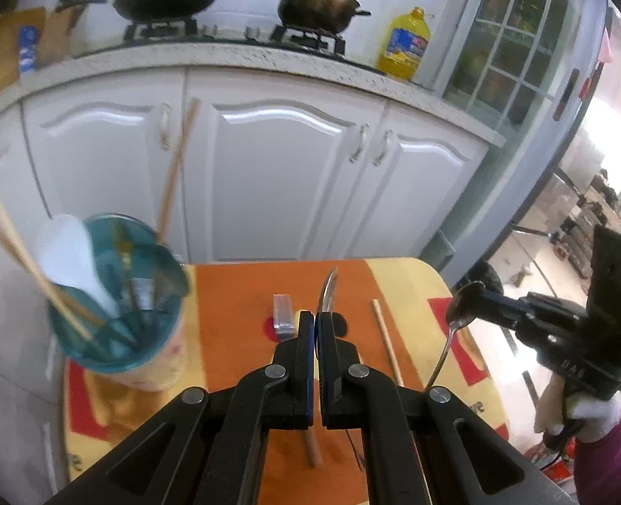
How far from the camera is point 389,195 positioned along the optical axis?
758 mm

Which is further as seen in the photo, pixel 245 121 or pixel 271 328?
pixel 245 121

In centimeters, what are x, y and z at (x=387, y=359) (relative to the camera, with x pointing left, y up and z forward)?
(-10.0, -13.8, 31.0)

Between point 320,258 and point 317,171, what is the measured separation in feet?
1.15

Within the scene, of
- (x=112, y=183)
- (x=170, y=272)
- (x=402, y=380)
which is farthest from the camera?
(x=112, y=183)

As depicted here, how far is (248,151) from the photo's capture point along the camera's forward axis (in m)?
0.55

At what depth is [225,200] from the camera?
0.64 metres

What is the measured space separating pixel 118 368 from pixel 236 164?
52.7cm

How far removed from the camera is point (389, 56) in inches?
30.89

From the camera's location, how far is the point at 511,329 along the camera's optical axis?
0.464 ft

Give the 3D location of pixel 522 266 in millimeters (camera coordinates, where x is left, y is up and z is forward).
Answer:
(-1559, -97, 1463)

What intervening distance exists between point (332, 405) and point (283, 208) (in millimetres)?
664

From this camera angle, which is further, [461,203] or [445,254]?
[445,254]

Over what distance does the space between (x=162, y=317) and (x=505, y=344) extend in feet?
4.96

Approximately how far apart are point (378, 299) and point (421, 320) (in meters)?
0.08

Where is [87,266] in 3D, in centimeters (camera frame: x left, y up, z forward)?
(18.7, -1.1, 16.0)

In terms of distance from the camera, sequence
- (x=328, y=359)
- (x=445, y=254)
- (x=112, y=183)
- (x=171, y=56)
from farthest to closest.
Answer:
1. (x=445, y=254)
2. (x=112, y=183)
3. (x=171, y=56)
4. (x=328, y=359)

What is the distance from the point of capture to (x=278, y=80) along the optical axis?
441 millimetres

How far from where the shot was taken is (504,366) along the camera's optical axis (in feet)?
3.13

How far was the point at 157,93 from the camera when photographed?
15.20 inches

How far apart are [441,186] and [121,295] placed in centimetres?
87.8

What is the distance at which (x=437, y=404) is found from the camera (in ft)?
0.20

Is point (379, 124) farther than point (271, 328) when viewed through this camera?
Yes
